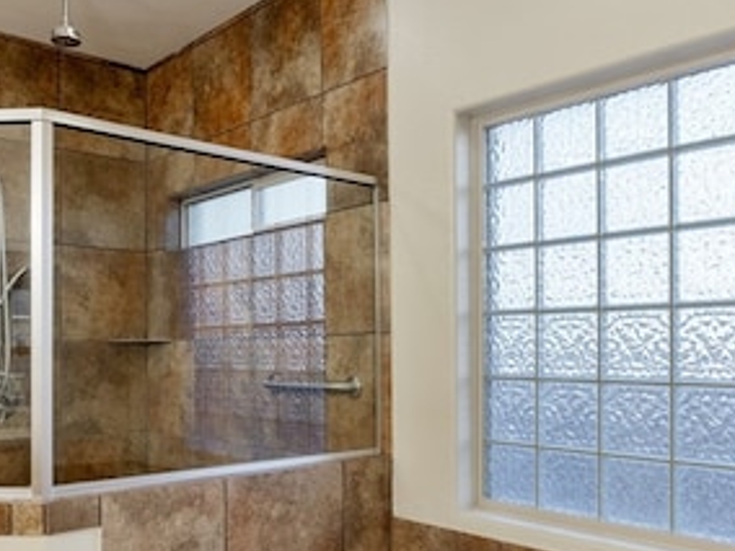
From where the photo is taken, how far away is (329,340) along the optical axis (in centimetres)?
262

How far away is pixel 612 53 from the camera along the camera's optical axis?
2.07m

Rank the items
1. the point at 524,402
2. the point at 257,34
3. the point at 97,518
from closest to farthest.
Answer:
the point at 97,518 < the point at 524,402 < the point at 257,34

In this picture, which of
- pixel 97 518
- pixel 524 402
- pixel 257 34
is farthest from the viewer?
pixel 257 34

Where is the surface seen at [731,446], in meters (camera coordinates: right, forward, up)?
(0.84, 1.89, -0.40)

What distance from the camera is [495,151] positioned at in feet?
8.08

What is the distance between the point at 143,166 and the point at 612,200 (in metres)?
1.28

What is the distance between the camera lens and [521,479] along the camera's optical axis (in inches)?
90.2

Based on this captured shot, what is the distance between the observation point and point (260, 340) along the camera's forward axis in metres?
2.60

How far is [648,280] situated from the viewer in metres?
2.09

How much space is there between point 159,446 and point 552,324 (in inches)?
46.2

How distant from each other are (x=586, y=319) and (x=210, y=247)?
1.19m

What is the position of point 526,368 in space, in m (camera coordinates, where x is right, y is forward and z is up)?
(0.45, 2.32, -0.28)

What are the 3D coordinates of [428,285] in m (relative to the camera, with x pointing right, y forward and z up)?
(0.18, 2.46, -0.04)

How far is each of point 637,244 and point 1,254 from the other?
5.52ft

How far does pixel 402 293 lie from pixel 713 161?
0.94 metres

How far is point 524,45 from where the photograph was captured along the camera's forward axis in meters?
2.26

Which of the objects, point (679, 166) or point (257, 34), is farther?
point (257, 34)

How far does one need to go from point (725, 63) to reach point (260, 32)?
1751 mm

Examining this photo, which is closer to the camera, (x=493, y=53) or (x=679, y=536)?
(x=679, y=536)

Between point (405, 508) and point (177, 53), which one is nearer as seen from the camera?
point (405, 508)

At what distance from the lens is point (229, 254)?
8.62 feet

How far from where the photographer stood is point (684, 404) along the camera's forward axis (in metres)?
1.98
